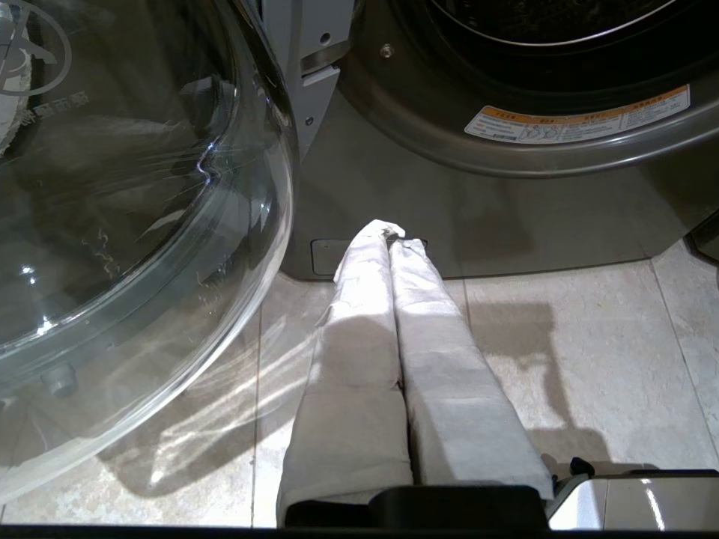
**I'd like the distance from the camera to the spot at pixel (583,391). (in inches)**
Depth: 29.2 inches.

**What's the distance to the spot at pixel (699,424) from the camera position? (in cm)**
Somewhere near 72.7 centimetres.

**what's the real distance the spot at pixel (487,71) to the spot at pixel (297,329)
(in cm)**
About 45.7 centimetres.

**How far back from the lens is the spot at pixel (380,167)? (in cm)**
Close to 53.3 centimetres.

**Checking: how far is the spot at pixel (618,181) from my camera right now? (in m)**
About 0.599 metres from the camera.

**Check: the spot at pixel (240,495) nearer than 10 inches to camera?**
no

